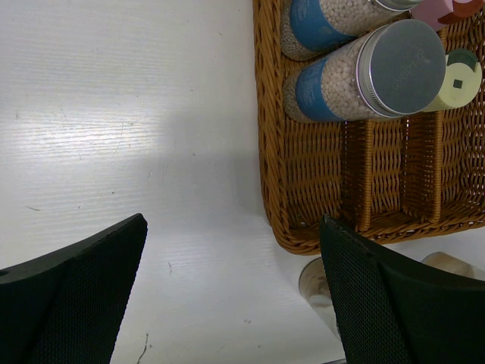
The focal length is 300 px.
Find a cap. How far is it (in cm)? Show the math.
Pixel: (402, 64)
Opposite edges: (390, 25), (412, 113)
Apparent size = sqrt((412 - 390)^2 + (113 - 25)^2) = 91 px
Physical size ≈ 5.5 cm
Distance from the camera = focal length * physical size / apparent size = 300 * 5.5 / 91 = 18.1 cm
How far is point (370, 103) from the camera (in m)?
0.19
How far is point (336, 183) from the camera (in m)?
0.35
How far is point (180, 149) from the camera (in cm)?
31.2
